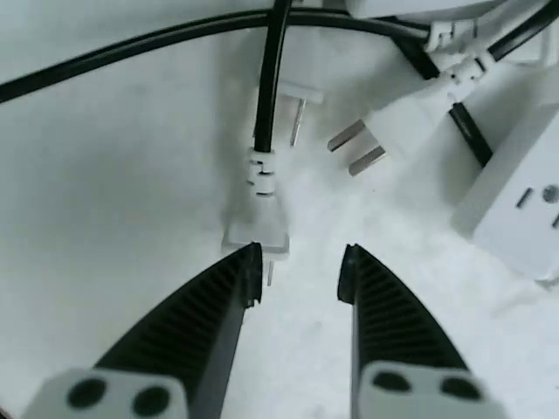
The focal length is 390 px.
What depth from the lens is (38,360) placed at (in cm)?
15.6

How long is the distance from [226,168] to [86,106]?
49mm

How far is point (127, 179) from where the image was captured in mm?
136

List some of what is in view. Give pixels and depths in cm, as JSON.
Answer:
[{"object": "white two-prong plug", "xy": [259, 218], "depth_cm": 13.6}, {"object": "white outlet block", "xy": [514, 192], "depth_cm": 11.5}, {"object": "table", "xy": [105, 192], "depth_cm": 13.7}]

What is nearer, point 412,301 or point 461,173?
point 412,301

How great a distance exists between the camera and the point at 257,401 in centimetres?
16.5

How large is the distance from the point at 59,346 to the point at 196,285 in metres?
0.086

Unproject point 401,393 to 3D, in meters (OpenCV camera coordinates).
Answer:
(0.021, 0.034, 0.072)

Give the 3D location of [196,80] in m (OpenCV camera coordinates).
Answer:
(-0.029, -0.042, 0.128)

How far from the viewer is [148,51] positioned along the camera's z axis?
0.125 metres

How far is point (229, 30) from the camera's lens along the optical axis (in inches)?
4.65

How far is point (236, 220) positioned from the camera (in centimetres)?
13.9

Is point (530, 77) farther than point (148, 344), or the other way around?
point (530, 77)

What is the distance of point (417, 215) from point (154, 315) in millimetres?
96

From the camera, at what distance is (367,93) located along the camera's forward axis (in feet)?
0.429

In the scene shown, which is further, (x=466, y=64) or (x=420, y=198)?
(x=420, y=198)

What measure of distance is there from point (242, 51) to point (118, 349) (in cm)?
9.3

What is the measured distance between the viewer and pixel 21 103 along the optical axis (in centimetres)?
12.8
